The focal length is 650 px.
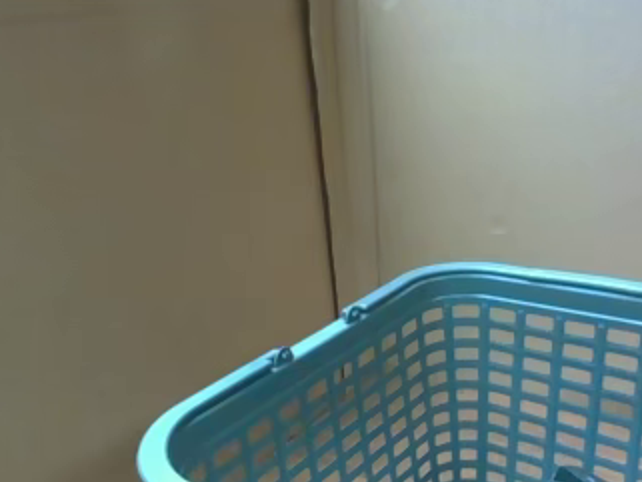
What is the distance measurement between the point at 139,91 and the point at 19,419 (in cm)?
33.8

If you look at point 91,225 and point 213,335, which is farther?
point 213,335

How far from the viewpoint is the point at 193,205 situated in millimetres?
714

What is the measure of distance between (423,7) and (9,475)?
733 millimetres

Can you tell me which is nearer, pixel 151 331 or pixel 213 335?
pixel 151 331

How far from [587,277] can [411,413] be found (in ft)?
0.686

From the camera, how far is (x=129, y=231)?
63.9cm

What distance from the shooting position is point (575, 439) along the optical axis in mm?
668

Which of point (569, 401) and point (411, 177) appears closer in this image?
point (569, 401)

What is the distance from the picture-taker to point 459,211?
93.6cm

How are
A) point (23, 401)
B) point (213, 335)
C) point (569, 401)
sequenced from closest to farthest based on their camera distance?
point (23, 401), point (569, 401), point (213, 335)

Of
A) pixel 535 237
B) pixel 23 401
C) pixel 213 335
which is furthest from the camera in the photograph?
pixel 535 237

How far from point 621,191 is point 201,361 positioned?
1.719 ft

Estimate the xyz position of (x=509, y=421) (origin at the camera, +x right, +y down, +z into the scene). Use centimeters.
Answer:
(19.1, 18.8, 70.3)

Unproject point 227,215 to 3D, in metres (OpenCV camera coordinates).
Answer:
(-0.113, -0.030, 0.764)

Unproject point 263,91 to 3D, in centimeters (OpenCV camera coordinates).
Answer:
(-7.4, -18.4, 80.9)

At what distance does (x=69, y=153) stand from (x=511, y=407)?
504mm

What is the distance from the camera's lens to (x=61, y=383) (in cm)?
57.7

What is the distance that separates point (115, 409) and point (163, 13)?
0.411 meters

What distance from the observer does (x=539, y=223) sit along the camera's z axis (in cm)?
88.1

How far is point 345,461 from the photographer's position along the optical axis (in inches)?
23.33

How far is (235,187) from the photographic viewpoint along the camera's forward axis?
30.39 inches

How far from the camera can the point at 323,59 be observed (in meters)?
0.896
